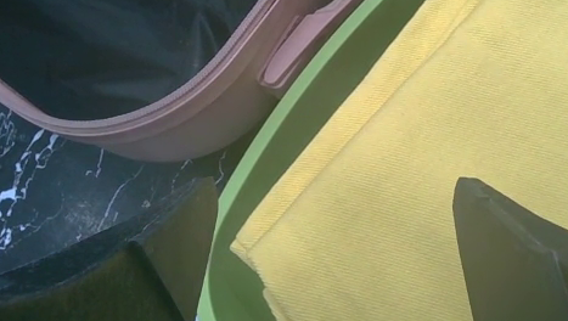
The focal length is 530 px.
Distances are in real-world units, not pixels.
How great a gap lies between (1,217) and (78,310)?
385 mm

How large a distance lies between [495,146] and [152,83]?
0.831 feet

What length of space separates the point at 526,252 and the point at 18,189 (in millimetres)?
409

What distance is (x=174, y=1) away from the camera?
0.40 metres

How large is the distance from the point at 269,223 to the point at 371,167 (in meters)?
0.05

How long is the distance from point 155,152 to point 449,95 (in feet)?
0.56

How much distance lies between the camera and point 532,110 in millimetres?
215

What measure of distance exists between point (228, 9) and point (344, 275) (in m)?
0.21

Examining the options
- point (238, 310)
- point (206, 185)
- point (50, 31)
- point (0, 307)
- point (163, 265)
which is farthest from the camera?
point (50, 31)

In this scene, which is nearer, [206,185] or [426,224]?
[206,185]

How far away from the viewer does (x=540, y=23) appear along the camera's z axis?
21.8cm

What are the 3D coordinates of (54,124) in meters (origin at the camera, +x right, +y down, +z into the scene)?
(-0.114, -0.019, 0.275)

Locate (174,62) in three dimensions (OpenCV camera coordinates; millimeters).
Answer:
(-78, -71, 387)

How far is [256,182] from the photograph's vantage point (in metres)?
0.28

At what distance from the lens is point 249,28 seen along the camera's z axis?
0.26m

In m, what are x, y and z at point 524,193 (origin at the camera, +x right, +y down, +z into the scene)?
(0.100, 0.014, 0.211)

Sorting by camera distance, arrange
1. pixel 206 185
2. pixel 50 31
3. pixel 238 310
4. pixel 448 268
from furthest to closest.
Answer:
1. pixel 50 31
2. pixel 238 310
3. pixel 448 268
4. pixel 206 185

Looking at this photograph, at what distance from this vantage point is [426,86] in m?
0.22

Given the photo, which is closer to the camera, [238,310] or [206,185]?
[206,185]

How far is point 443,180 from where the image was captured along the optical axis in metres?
0.21

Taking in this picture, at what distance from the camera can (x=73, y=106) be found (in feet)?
1.09

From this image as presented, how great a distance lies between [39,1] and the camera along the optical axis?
1.442ft
